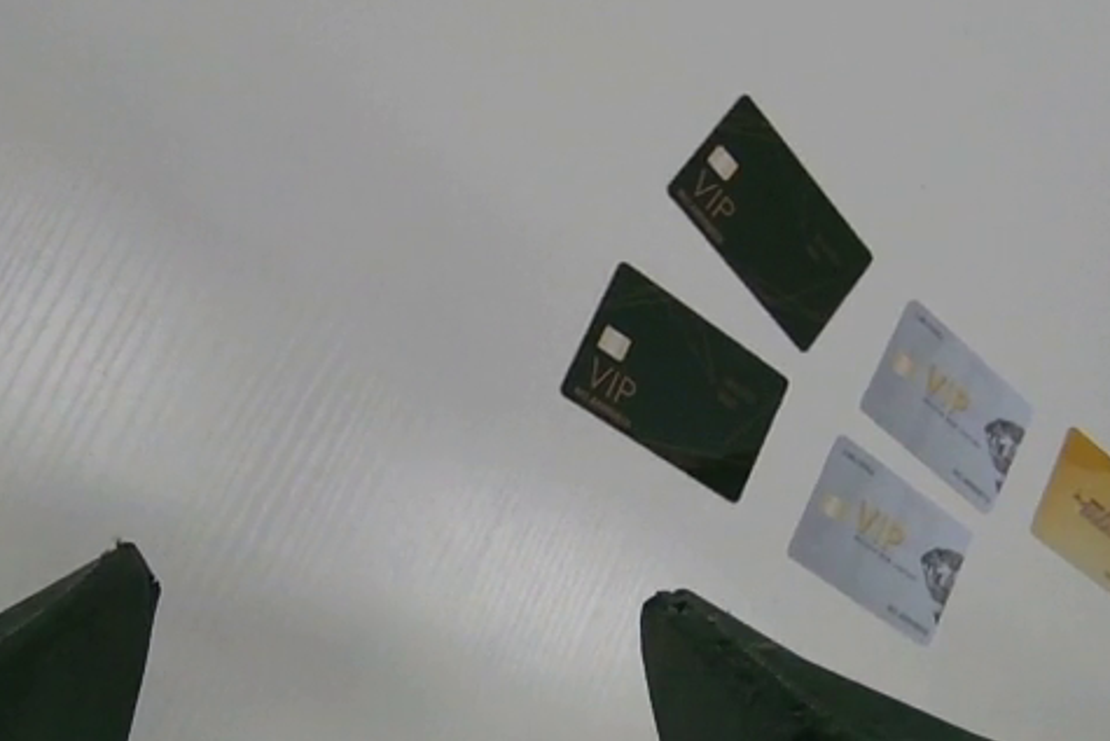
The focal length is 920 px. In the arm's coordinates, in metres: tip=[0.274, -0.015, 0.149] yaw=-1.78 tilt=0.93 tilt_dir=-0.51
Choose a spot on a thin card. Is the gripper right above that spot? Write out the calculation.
Thin card: at (875, 536)
Going straight down, the gripper lands at: (243, 557)
Offset right in the image: about 0.251 m
Offset up in the image: about 0.002 m
Image right, in the arm's axes = (cos(yaw), sin(yaw)) = (cos(-1.78), sin(-1.78)) = (-0.208, -0.978)
Image up, in the arm's axes = (-sin(yaw), cos(yaw)) = (0.978, -0.208)
Move = offset right * image right + offset up * image up = 0.251 * (-0.208, -0.978) + 0.002 * (0.978, -0.208) = (-0.050, -0.246) m
Target = tip + move = (0.274, -0.015) + (-0.050, -0.246) = (0.224, -0.261) m
Distance to move = sqrt((-0.050)^2 + (-0.246)^2) = 0.251 m
Lined up (within 0.02 m)? 0.251 >= 0.02, so no
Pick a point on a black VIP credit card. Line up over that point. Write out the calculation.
Black VIP credit card: at (655, 368)
Going straight down, the gripper lands at: (243, 557)
Offset right in the image: about 0.146 m
Offset up in the image: about 0.065 m
Image right, in the arm's axes = (cos(yaw), sin(yaw)) = (cos(-1.78), sin(-1.78)) = (-0.208, -0.978)
Image up, in the arm's axes = (-sin(yaw), cos(yaw)) = (0.978, -0.208)
Move = offset right * image right + offset up * image up = 0.146 * (-0.208, -0.978) + 0.065 * (0.978, -0.208) = (0.033, -0.156) m
Target = tip + move = (0.274, -0.015) + (0.033, -0.156) = (0.307, -0.171) m
Distance to move = sqrt(0.033^2 + (-0.156)^2) = 0.159 m
Lined up to begin with (within 0.02 m)? 0.159 >= 0.02, so no
